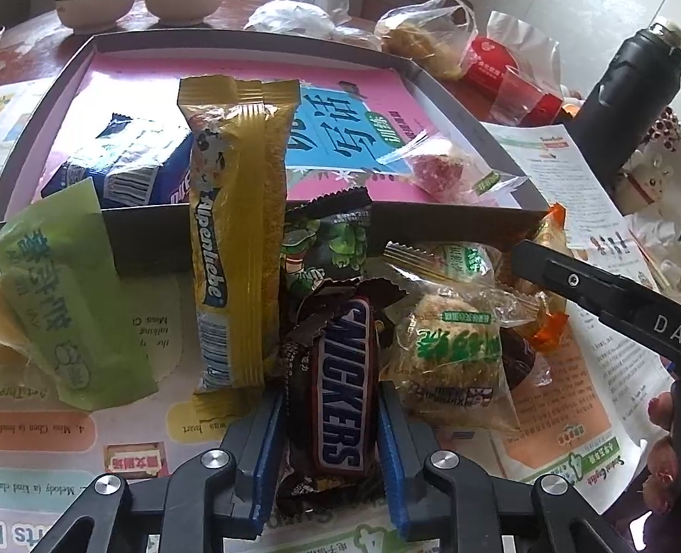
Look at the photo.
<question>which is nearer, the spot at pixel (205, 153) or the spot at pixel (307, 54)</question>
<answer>spot at pixel (205, 153)</answer>
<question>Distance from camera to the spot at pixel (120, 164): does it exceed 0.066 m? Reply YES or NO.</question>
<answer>YES</answer>
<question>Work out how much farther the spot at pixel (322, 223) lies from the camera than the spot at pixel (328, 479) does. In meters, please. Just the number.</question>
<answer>0.040</answer>
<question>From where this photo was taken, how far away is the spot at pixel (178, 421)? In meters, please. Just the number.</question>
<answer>0.109</answer>
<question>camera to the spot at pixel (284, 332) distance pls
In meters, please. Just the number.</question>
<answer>0.113</answer>
